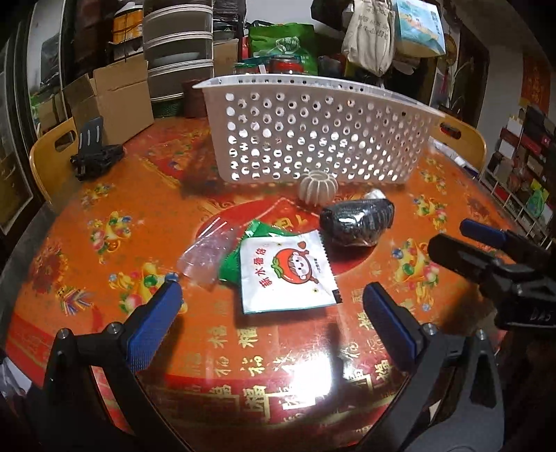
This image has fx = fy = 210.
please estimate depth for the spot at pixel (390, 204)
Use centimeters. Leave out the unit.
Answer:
17.4
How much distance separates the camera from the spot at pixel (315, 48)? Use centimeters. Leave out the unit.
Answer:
93.3
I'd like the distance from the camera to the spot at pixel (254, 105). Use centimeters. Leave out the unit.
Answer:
17.8
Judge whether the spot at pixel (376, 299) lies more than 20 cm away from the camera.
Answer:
No
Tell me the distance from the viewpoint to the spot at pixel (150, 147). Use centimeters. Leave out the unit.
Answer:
37.2
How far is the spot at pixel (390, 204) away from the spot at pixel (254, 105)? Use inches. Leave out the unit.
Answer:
6.1
